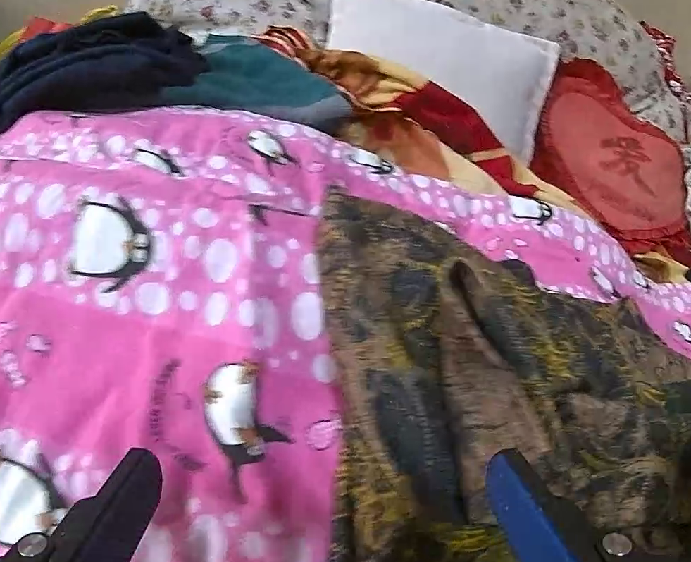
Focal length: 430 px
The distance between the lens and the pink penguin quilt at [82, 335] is 18.4cm.
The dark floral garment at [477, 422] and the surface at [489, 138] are 47.2cm apart.
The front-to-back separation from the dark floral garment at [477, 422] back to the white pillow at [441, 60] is 42.1cm.
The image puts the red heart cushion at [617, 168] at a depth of 64.6cm.
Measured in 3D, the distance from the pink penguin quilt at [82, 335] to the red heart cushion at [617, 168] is 80.3cm.
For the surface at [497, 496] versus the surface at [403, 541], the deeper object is the surface at [403, 541].
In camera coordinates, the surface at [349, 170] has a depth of 39.7cm.
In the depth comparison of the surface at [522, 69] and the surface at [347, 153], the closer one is the surface at [347, 153].
